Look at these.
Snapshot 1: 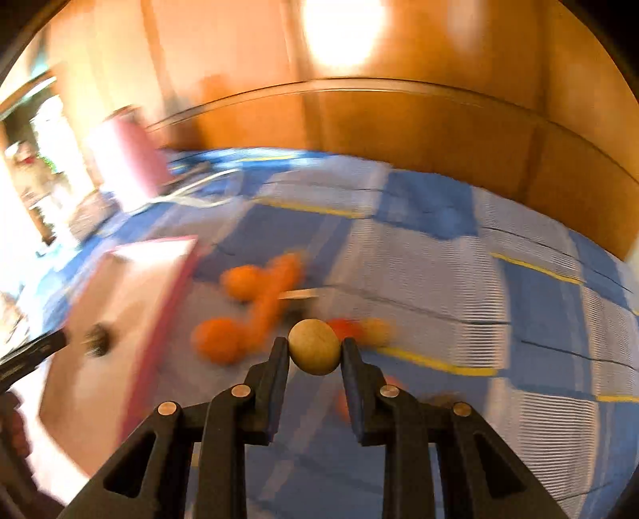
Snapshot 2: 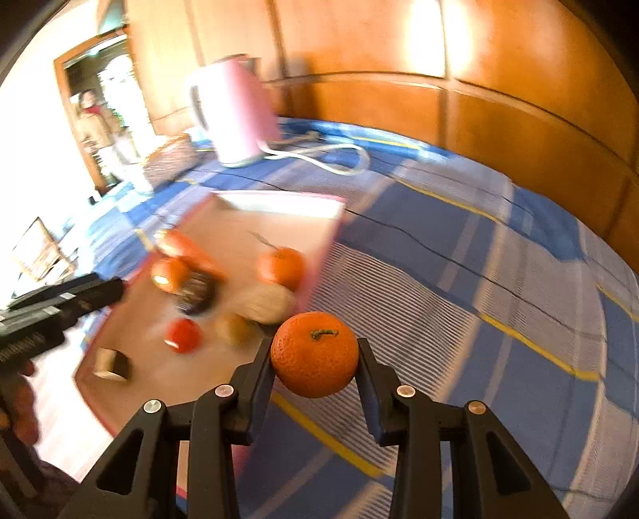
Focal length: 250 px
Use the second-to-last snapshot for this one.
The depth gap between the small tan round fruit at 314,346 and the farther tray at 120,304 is 14.2 centimeters.
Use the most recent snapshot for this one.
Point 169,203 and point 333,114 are 40.0 centimeters apart.
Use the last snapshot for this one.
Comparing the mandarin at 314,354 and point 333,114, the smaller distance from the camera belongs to the mandarin at 314,354.
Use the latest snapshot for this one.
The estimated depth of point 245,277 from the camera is 23.2 centimeters.
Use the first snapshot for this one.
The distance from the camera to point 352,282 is 24.2 centimeters.
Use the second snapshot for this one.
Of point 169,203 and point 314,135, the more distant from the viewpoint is point 314,135.
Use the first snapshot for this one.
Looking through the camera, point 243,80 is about 34.6 centimeters away.
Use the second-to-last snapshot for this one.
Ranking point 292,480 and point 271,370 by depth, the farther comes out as point 292,480.
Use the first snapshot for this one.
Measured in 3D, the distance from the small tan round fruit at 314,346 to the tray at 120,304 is 29.6 centimeters.
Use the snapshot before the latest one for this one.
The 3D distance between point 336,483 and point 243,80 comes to 58.8 centimeters.
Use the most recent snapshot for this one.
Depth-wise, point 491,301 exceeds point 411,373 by 2.9 centimeters.
